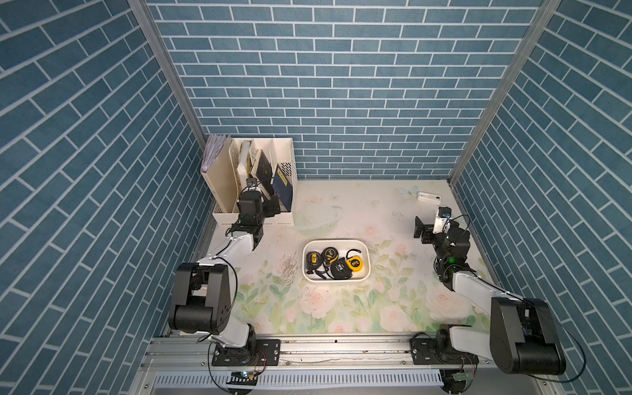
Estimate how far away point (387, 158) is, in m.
1.17
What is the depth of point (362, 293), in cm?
87.6
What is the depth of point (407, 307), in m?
0.84
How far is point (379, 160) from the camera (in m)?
1.17
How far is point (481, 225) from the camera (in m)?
1.06
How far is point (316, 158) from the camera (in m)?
1.17
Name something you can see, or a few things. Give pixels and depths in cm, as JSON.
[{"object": "black tape measure yellow centre", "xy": [329, 255], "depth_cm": 93.3}, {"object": "white oval storage box", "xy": [324, 260], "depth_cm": 92.5}, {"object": "white rectangular remote box", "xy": [436, 199], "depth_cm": 114.1}, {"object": "green circuit board", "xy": [243, 375], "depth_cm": 72.6}]
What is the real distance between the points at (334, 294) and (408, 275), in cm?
29.0
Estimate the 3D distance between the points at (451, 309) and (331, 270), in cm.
43.6
